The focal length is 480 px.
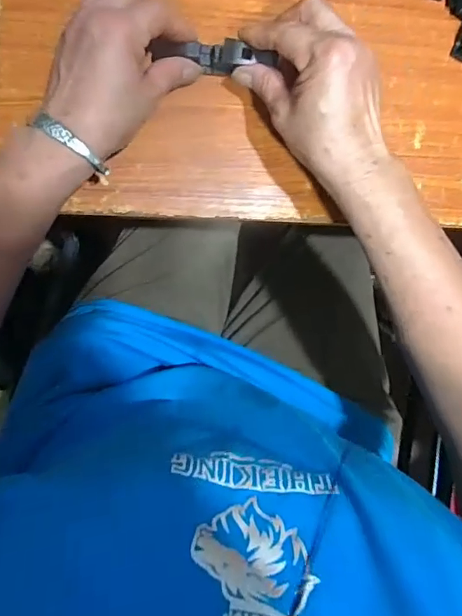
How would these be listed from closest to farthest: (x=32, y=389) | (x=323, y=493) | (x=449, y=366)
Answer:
(x=323, y=493)
(x=449, y=366)
(x=32, y=389)

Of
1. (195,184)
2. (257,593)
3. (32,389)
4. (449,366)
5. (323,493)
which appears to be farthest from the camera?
(32,389)

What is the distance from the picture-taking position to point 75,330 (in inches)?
16.91

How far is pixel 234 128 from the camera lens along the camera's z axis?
14.25 inches

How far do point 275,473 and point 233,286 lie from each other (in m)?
0.297

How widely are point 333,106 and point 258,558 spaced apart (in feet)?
0.817

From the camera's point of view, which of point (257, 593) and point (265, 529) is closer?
point (257, 593)

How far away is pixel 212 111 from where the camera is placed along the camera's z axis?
1.177ft

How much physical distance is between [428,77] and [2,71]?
336 millimetres

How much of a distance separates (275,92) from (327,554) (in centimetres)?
27.4

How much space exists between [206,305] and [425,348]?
24.7 centimetres

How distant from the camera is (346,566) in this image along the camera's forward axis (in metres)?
0.247

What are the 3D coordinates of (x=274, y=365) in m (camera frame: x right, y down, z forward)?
(0.041, 0.051, 0.481)

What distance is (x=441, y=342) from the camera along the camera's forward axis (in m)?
0.322

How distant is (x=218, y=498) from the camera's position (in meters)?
0.272

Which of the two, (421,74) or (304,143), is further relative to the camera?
(421,74)

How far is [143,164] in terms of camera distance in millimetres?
354

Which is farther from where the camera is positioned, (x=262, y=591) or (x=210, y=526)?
(x=210, y=526)

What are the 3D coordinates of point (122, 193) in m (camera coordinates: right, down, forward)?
(-0.083, -0.089, 0.355)

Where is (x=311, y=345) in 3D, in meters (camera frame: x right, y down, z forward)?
(0.084, 0.034, 0.516)

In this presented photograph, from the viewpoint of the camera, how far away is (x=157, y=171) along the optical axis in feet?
1.172

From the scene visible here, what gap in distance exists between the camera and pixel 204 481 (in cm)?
27.8

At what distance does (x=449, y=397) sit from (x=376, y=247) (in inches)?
4.32
